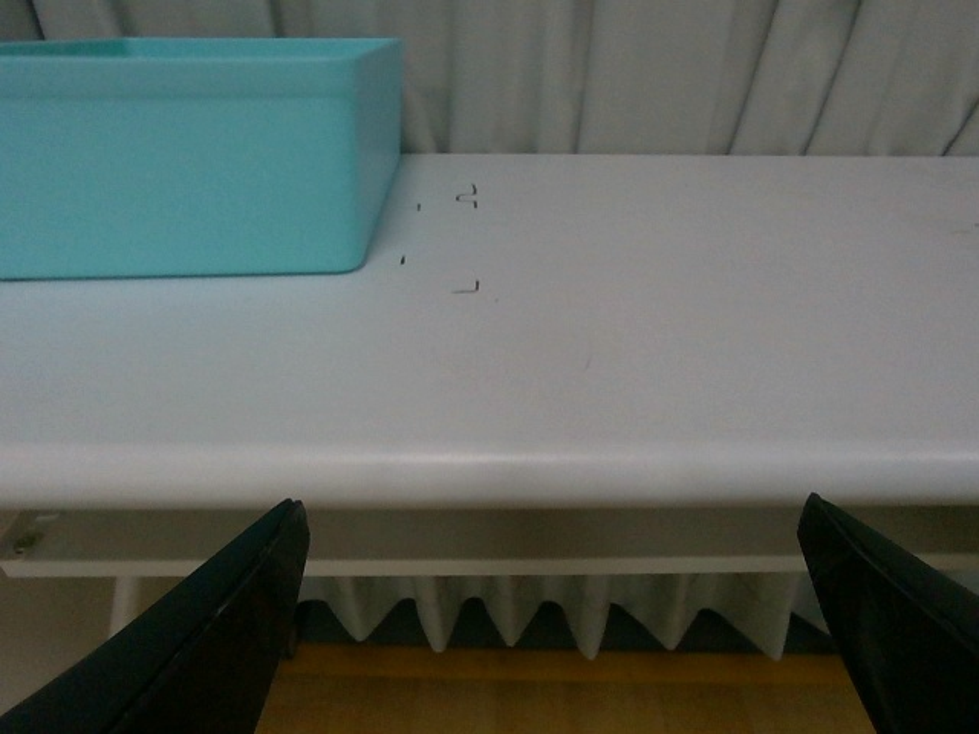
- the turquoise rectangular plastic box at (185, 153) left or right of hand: left
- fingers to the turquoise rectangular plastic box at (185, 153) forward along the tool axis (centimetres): 25.1
